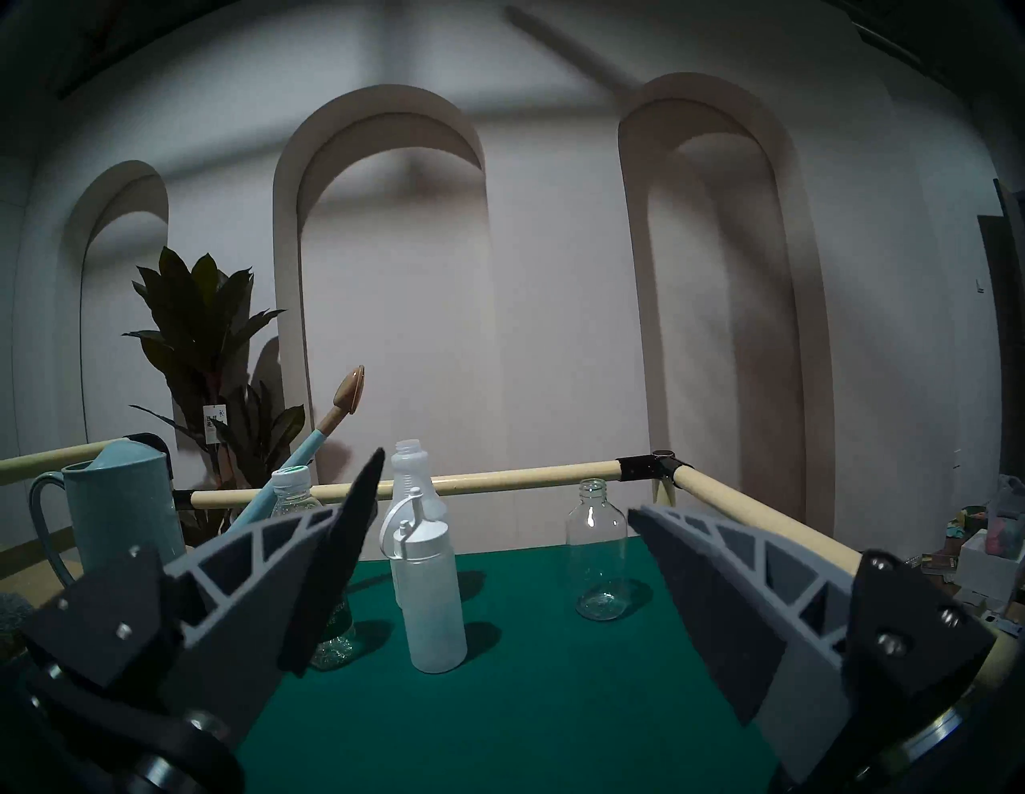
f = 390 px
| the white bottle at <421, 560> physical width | 5 cm |
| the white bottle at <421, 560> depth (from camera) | 31 cm |
